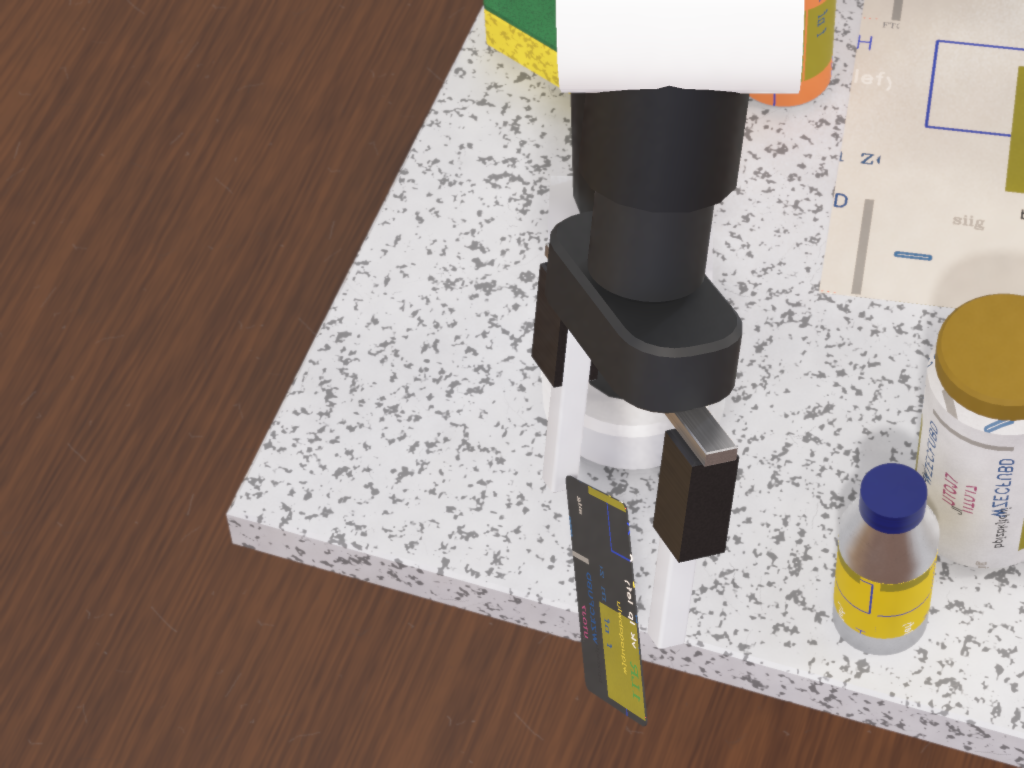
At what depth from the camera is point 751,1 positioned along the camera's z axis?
2.860 ft

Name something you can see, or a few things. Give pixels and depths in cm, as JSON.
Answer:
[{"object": "card", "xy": [606, 598], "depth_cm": 105.7}]

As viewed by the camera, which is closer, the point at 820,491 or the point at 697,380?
the point at 697,380

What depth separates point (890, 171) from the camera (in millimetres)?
1520

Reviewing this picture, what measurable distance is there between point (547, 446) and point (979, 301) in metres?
0.31

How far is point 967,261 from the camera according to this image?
1.48 metres

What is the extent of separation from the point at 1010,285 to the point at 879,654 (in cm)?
23.7

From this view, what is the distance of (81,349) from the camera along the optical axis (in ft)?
7.37

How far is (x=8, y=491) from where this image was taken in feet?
7.11

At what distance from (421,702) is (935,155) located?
688 millimetres

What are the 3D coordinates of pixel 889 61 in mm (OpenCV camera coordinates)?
(209, -178, 1569)

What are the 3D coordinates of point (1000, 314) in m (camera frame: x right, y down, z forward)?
(0.222, -0.032, 1.288)

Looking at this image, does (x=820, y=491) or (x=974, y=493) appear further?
(x=820, y=491)

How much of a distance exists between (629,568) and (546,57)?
57.9 cm

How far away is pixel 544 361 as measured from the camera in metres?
1.05

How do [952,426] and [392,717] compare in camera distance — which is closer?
[952,426]

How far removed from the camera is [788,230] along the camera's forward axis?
4.918ft

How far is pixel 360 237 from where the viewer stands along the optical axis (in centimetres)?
230.5
